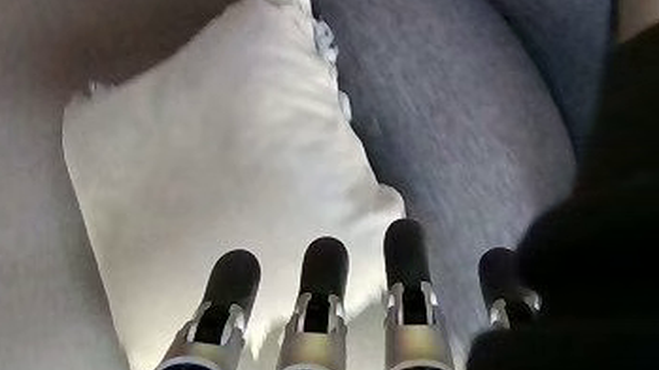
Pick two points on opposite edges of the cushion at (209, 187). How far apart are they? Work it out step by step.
Actual span ≈ 35.2 cm
Edges: (90, 235), (353, 130)
Span in the image = √((353 - 90)² + (235 - 130)²) = 283 px
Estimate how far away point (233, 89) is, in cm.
66.0
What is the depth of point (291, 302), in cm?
63.7
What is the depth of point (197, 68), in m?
0.69
